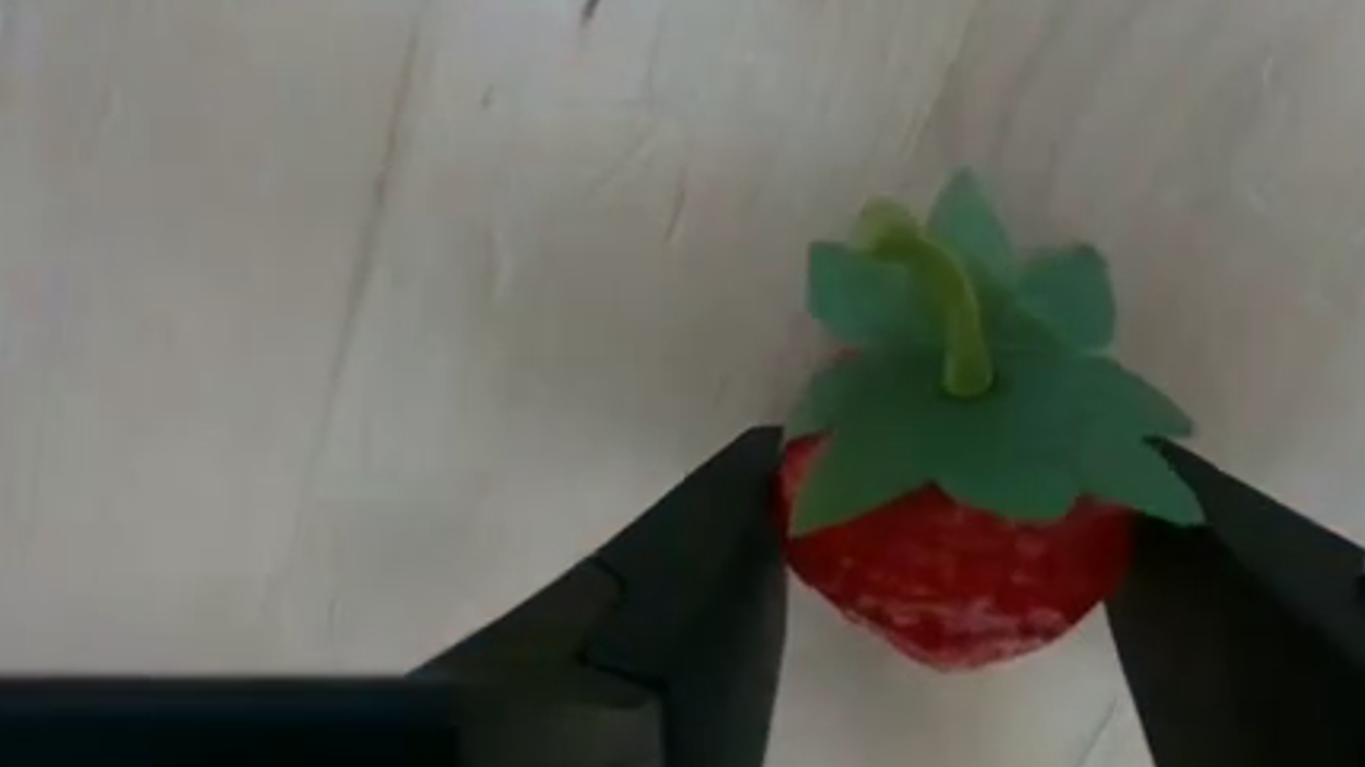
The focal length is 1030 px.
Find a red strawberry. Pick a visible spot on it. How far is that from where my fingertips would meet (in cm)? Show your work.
Where the fingertips would meet: pixel (916, 470), depth ≈ 11.0 cm
Red strawberry: pixel (956, 564), depth ≈ 8.3 cm
Forward = object depth - fingertip depth = 8.3 - 11.0 = -2.7 cm
Right of the fingertips ≈ 0.1 cm
Down from the fingertips ≈ 0.3 cm
Total distance = √(forward² + right² + down²) = √((-2.7)² + 0.1² + 0.3²) = 2.7 cm
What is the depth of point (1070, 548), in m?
0.085
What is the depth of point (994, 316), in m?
0.093
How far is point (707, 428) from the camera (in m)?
0.100
